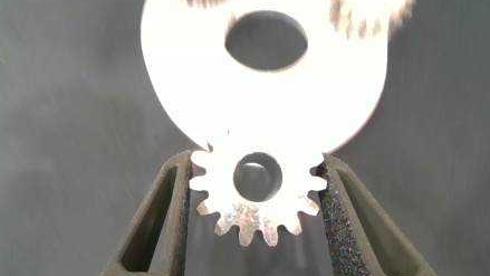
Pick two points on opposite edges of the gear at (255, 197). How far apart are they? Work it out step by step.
Real size ≈ 3.0 cm
Opposite edges: (250, 242), (262, 142)
Size in pixels = √((262 − 250)² + (242 − 142)²) = 101 px
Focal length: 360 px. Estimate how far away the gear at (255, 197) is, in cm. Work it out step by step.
Depth = focal length × real size ÷ size in pixels = 360 × 3.0 ÷ 101 = 10.7 cm
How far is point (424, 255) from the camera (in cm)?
20.3
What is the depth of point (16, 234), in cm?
19.3
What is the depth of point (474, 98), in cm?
21.9
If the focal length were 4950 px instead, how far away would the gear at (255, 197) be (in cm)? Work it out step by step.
Depth = focal length × real size ÷ size in pixels = 4950 × 3.0 ÷ 101 = 147.0 cm
